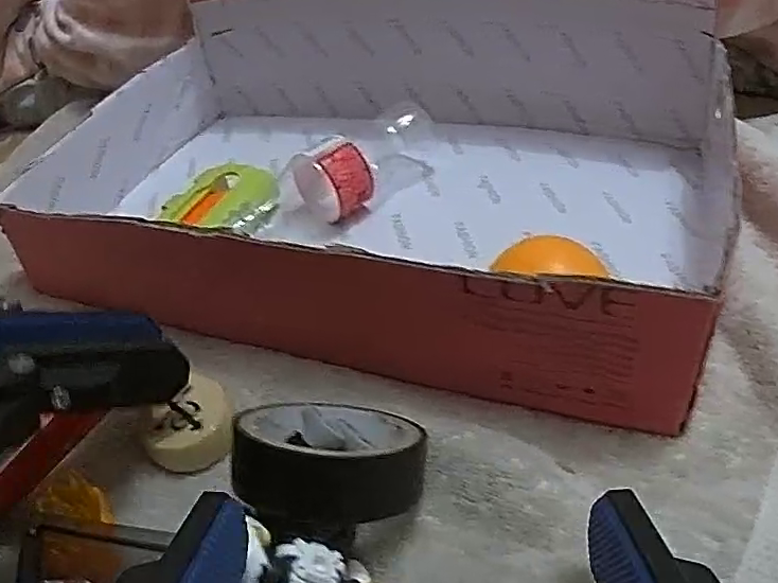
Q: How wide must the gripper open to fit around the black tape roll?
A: roughly 1.8 in
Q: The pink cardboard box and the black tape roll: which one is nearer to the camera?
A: the black tape roll
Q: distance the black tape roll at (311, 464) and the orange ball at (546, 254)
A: roughly 3.5 in
